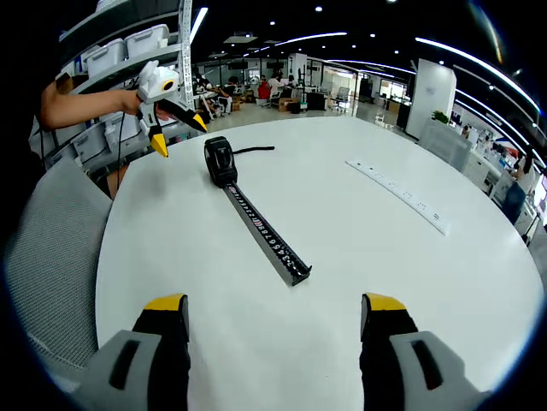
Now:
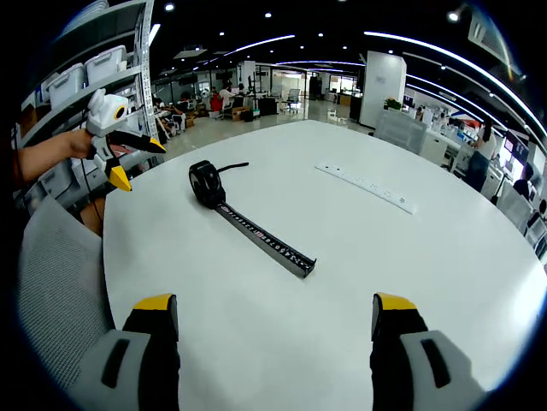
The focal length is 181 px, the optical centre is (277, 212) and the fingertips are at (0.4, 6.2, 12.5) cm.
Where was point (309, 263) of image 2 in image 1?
[302, 270]
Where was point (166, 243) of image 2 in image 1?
[166, 215]
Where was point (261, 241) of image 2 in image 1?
[257, 232]
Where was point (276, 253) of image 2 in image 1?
[269, 249]
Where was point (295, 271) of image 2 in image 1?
[284, 275]
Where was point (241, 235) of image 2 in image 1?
[240, 220]
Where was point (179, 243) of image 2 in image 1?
[178, 218]
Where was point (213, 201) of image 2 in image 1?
[222, 180]
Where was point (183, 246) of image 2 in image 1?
[180, 221]
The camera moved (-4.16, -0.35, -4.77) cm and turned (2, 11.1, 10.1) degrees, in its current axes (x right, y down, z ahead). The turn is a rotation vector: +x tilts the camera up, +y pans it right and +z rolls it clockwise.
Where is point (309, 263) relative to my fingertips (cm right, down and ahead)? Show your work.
Match in image 1: (302, 270)
Lens distortion: small
Corrected for the turn = (302, 270) rotated by (-2, -11.1, -10.1) degrees = (277, 274)
Disparity in x = 277 − 309 = -32 px
Pixels from centre = 277 − 277 = 0 px
Depth = (focal length × move right − pixels from centre × move ahead) ÷ disparity = (181 × (-4.16) − 0 × (-4.77)) ÷ (-32) = (-752.96 − 0) ÷ (-32) = -752.96 ÷ (-32) = 23.5 cm
Right of the camera ≈ 4.3 cm
Down from the camera ≈ 7.0 cm
Offset = (right, down, depth) − fingertips = (4.3, 7.0, 23.5) − (0.4, 6.2, 12.5) = (3.9, 0.8, 11.0) cm
If I closed now, would that point be between the fingertips? no
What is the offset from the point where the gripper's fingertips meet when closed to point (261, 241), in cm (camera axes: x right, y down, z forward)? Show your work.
Match in image 1: (257, 232)
Lens distortion: small
Corrected for the turn = (257, 232) rotated by (-2, -11.1, -10.1) degrees = (225, 246)
Disparity in x = 225 − 261 = -36 px
Pixels from centre = 225 − 277 = -52 px
Depth = (focal length × move right − pixels from centre × move ahead) ÷ disparity = (181 × (-4.16) − (-52) × (-4.77)) ÷ (-36) = (-752.96 − 248.04) ÷ (-36) = -1001 ÷ (-36) = 27.8 cm
Right of the camera ≈ -2.4 cm
Down from the camera ≈ 4.6 cm
Offset = (right, down, depth) − fingertips = (-2.4, 4.6, 27.8) − (0.4, 6.2, 12.5) = (-2.8, -1.6, 15.3) cm
If I closed now, would that point be between the fingertips? no
